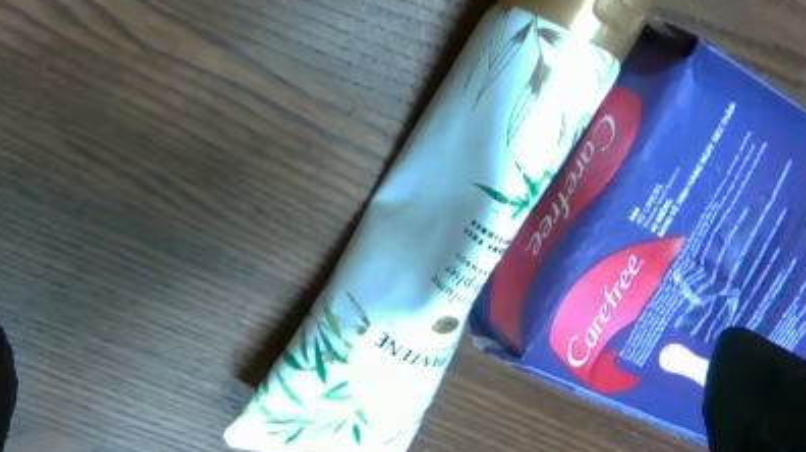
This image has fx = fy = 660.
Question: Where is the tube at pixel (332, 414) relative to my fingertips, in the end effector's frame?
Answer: Left 1cm; down 12cm; forward 10cm

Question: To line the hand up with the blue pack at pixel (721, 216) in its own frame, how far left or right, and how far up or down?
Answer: Right 12cm; down 5cm

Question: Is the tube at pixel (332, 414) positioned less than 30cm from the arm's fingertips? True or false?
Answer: True

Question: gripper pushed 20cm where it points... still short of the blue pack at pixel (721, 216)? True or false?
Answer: False

